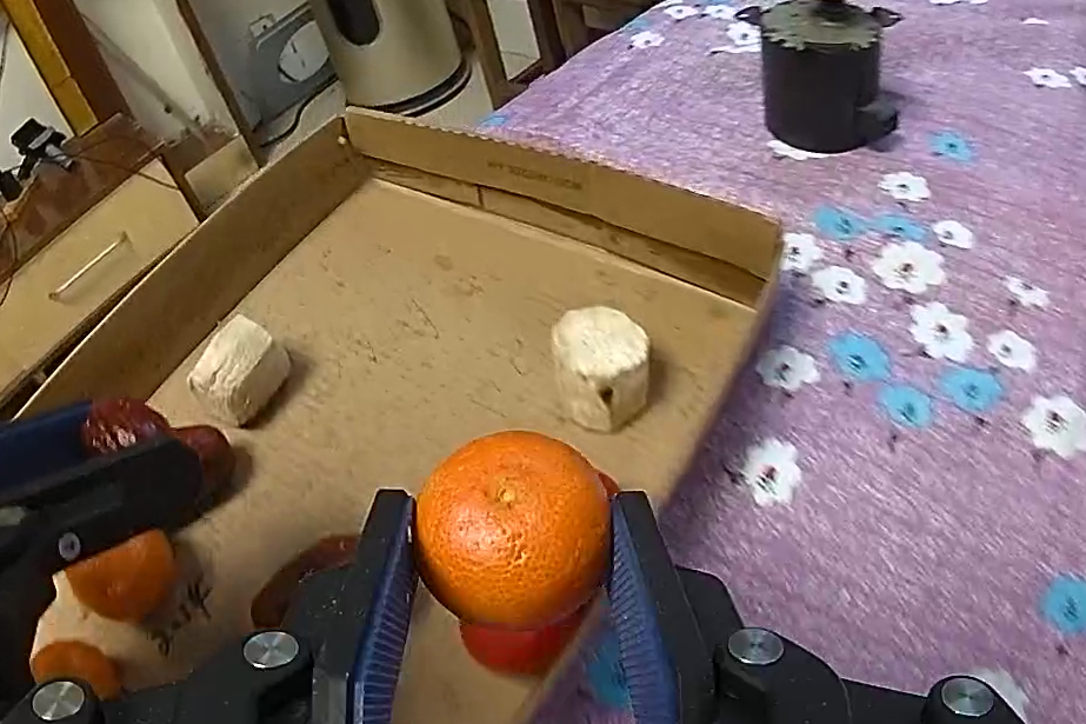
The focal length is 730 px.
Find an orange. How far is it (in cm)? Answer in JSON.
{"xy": [517, 510], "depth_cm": 10.7}
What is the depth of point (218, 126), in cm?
193.0
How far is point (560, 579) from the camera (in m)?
0.10
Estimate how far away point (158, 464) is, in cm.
13.7
